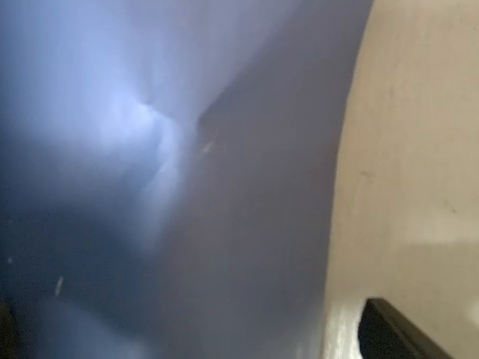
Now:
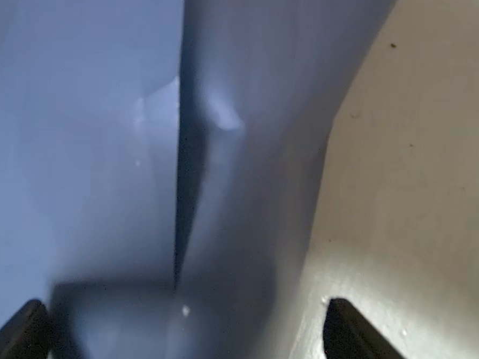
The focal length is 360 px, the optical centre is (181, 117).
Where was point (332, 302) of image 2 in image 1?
on the gripper
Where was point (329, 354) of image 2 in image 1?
on the gripper
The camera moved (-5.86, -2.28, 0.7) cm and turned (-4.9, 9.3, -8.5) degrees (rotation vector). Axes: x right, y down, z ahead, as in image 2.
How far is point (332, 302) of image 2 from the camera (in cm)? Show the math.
Match in image 1: it moves with the camera, so can't triangulate
Depth: about 8.4 cm
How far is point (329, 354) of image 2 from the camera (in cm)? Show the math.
Match in image 1: it moves with the camera, so can't triangulate
Depth: about 7.3 cm
